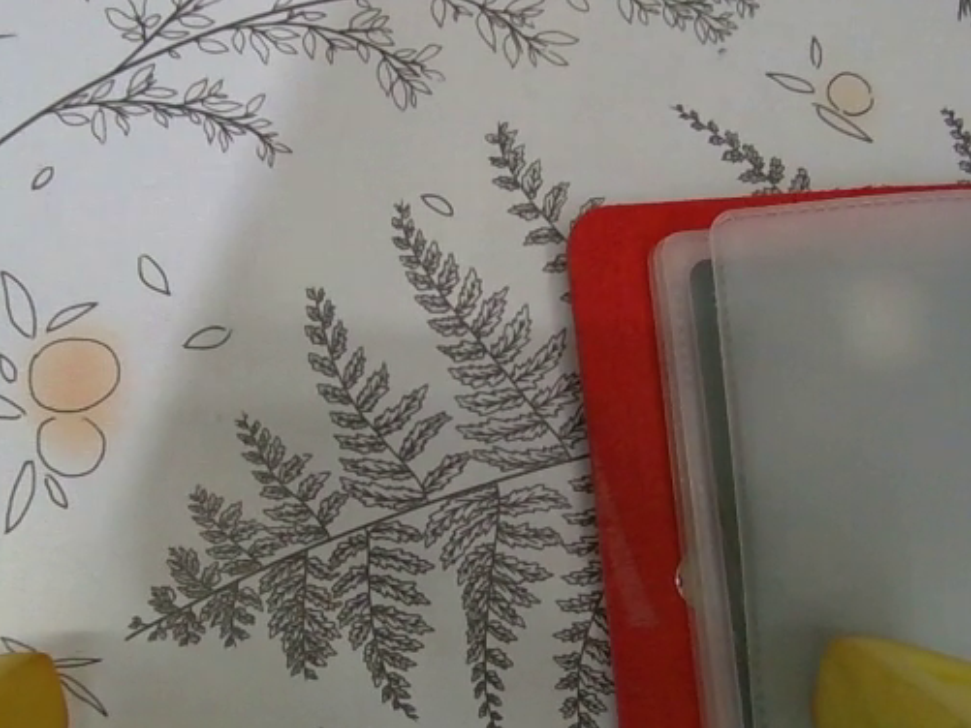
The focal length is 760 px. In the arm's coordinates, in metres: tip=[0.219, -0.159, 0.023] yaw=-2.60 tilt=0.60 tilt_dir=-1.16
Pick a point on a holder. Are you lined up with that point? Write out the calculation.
Holder: at (621, 525)
Going straight down, the gripper lands at: (430, 666)
Error right in the picture ≈ 0.027 m
Error up in the picture ≈ 0.019 m
Picture right, in the arm's axes = (cos(yaw), sin(yaw)) = (cos(-2.60), sin(-2.60)) = (-0.857, -0.516)
Picture up, in the arm's axes = (-sin(yaw), cos(yaw)) = (0.516, -0.857)
Move = error right × picture right + error up × picture up = 0.027 × (-0.857, -0.516) + 0.019 × (0.516, -0.857) = (-0.013, -0.030) m
New position = tip + move = (0.219, -0.159) + (-0.013, -0.030) = (0.206, -0.189) m
Length of the move = √((-0.013)² + (-0.030)²) = 0.033 m
Lined up (within 0.02 m)? 0.033 ≥ 0.02, so no
